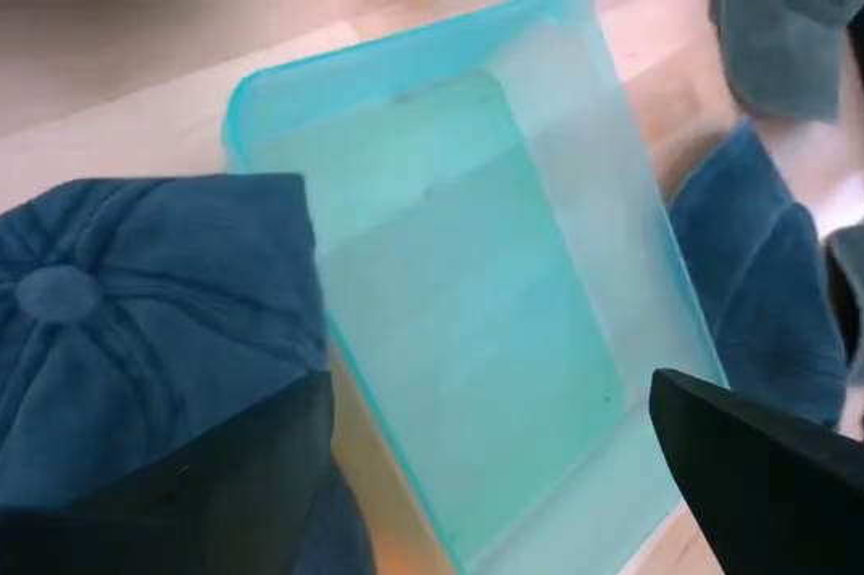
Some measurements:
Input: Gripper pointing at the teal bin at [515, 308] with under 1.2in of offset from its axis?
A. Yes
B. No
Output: B
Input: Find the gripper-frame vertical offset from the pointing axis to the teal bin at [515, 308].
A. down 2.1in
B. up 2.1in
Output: A
